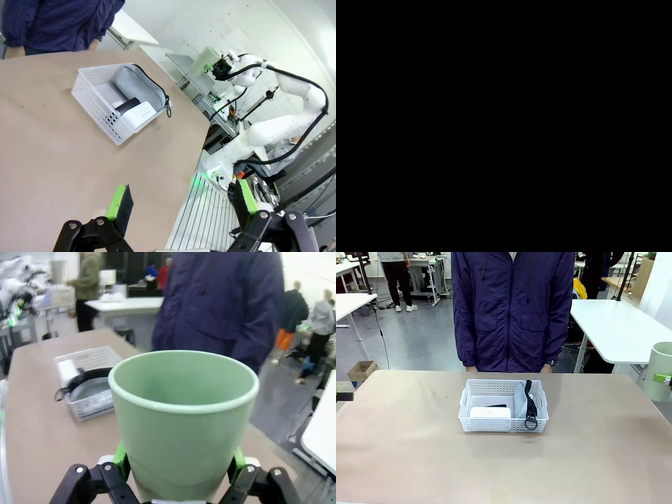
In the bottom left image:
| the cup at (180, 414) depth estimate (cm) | 6.4 |
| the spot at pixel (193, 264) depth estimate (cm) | 55.3 |
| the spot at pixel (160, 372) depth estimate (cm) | 12.9 |
